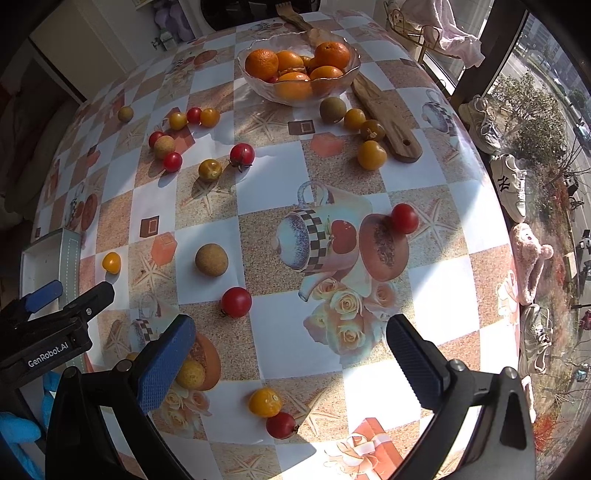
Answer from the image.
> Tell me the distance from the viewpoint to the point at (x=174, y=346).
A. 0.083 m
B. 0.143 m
A
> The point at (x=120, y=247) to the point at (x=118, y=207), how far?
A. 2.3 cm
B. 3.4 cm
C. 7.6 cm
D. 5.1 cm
D
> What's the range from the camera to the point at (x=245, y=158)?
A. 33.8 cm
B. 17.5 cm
B
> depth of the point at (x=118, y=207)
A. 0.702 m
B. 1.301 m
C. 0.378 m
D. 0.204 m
D
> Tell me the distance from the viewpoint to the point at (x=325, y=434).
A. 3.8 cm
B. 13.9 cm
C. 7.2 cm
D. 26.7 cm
B
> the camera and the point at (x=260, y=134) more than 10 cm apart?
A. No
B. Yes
B
